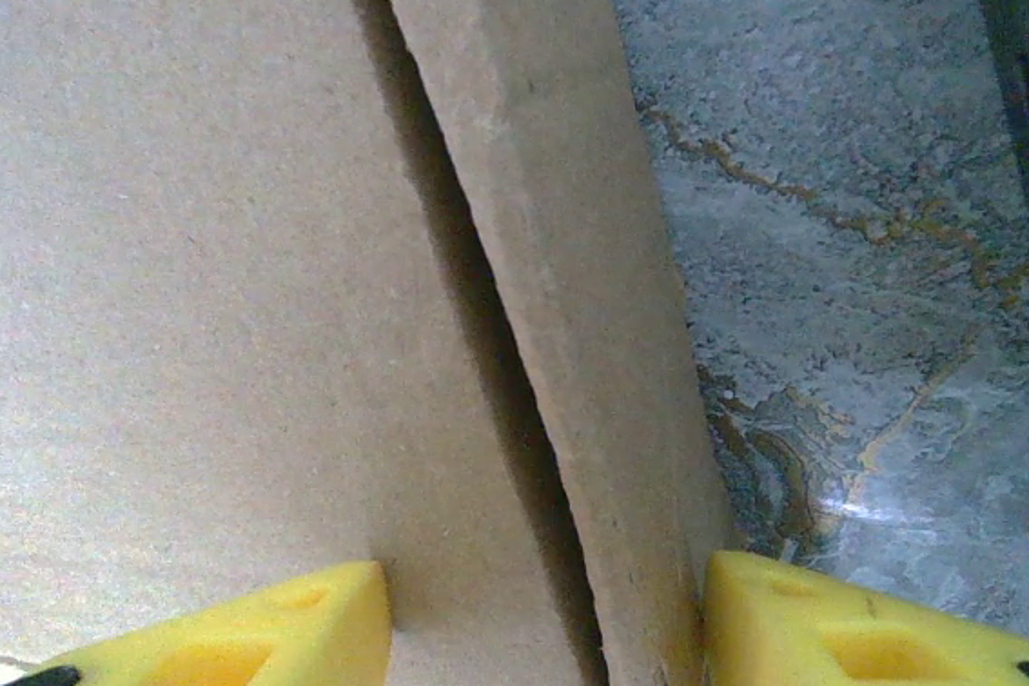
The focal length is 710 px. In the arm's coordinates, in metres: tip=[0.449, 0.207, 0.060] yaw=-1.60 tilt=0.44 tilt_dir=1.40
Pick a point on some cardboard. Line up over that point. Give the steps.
Cardboard: pixel (244, 374)
Going straight down, the gripper lands at: (555, 577)
Offset right in the image: about -0.048 m
Offset up in the image: about 0.024 m
Image right, in the arm's axes = (cos(yaw), sin(yaw)) = (cos(-1.60), sin(-1.60)) = (-0.029, -1.000)
Image up, in the arm's axes = (-sin(yaw), cos(yaw)) = (1.000, -0.029)
Move = offset right * image right + offset up * image up = -0.048 * (-0.029, -1.000) + 0.024 * (1.000, -0.029) = (0.025, 0.047) m
New position = tip + move = (0.449, 0.207) + (0.025, 0.047) = (0.474, 0.254) m
Length of the move = sqrt(0.025^2 + 0.047^2) = 0.053 m
Already lined up (within 0.02 m)? 0.053 >= 0.02, so no
